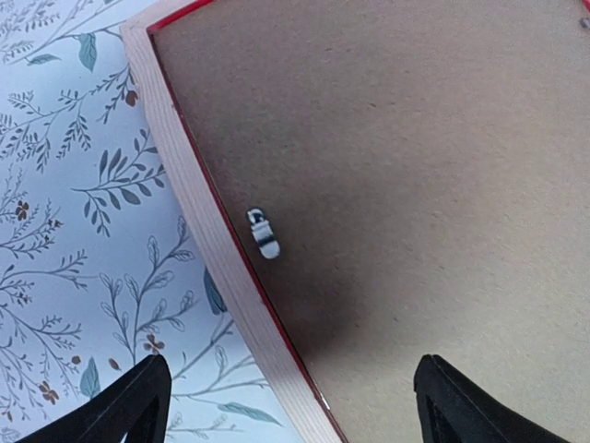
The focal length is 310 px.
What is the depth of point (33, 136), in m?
0.156
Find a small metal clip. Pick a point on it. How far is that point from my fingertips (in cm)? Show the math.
Where the fingertips would meet: pixel (293, 376), depth ~ 9.4 cm
Small metal clip: pixel (263, 233), depth ~ 13.2 cm
Ahead = object depth - fingertip depth = 13.2 - 9.4 = 3.8 cm
Right of the fingertips ~ -1.3 cm
Down from the fingertips ~ -4.5 cm
Distance = sqrt(ahead**2 + right**2 + down**2) = sqrt(3.8**2 + (-1.3)**2 + (-4.5)**2) = 6.0 cm
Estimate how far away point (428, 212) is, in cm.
12.9
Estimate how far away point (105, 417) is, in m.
0.055
